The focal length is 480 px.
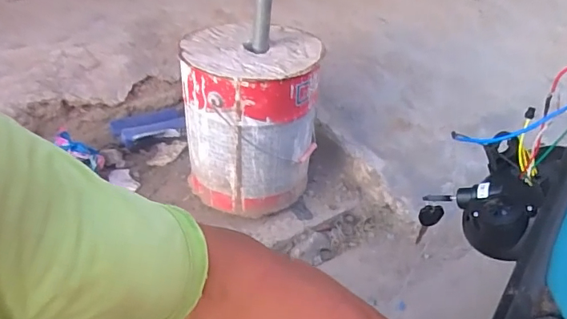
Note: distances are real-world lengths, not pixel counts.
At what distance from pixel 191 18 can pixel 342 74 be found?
0.507m

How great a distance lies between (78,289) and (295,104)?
698 mm

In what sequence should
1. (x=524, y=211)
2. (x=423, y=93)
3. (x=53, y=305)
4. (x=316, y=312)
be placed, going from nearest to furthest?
(x=53, y=305), (x=316, y=312), (x=524, y=211), (x=423, y=93)

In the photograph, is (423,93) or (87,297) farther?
(423,93)

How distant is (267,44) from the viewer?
964 mm

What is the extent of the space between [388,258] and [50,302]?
768 mm

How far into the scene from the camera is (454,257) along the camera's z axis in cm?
100.8

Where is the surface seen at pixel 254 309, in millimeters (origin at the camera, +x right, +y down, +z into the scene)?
(-22, 111, 355)

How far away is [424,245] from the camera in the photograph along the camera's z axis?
101.5cm

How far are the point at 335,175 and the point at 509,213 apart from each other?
73.0 cm

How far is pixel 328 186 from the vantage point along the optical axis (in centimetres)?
115.3

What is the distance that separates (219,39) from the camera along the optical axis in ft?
3.267

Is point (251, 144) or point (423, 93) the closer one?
point (251, 144)

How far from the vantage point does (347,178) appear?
115.3 cm

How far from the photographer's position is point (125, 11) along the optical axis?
1.425 m

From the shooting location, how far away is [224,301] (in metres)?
0.354

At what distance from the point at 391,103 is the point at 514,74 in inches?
14.32

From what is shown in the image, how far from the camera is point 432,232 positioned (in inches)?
40.77

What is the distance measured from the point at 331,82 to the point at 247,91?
53.9cm

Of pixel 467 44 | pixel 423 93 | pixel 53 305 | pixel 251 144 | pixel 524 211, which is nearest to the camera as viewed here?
pixel 53 305

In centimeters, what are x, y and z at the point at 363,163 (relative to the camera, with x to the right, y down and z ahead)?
(19.3, 1.1, 114.5)

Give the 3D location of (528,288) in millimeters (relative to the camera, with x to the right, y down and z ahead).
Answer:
(213, 112, 417)
